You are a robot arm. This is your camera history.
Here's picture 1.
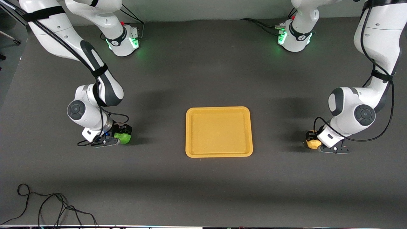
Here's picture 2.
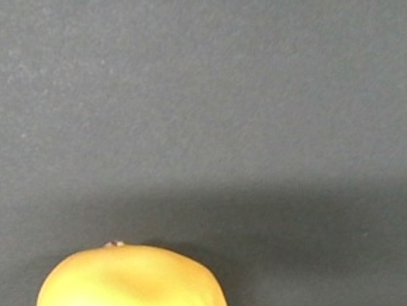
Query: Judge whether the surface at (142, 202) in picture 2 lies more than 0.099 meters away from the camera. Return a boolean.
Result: true
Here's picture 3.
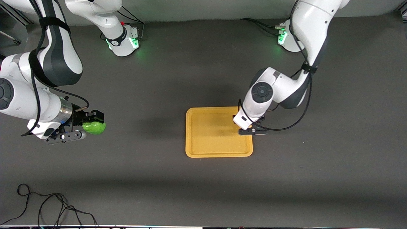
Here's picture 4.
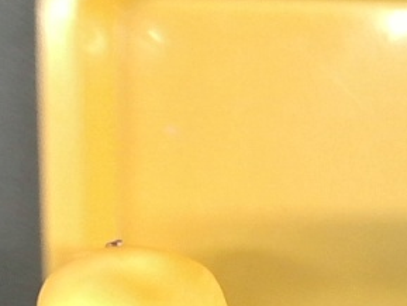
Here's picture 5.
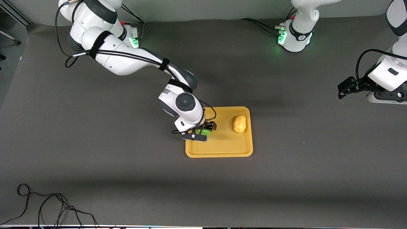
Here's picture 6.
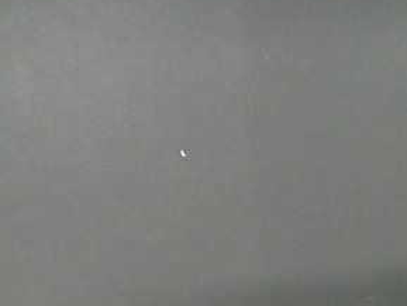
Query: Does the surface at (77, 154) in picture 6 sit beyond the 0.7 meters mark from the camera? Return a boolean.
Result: false
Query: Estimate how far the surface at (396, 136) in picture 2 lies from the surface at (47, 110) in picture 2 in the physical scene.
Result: approx 0.113 meters
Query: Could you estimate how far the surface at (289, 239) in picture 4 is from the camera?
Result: That's 0.231 meters.
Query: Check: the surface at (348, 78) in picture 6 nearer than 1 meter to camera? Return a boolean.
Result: true
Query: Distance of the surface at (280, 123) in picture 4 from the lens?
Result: It's about 0.229 meters away.
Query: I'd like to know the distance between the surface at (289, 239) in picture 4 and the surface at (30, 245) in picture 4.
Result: Straight line: 0.111 meters.
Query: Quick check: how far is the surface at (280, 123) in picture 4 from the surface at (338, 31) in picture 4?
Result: Close to 0.043 meters.
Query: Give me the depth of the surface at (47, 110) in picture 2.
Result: Close to 0.174 meters.
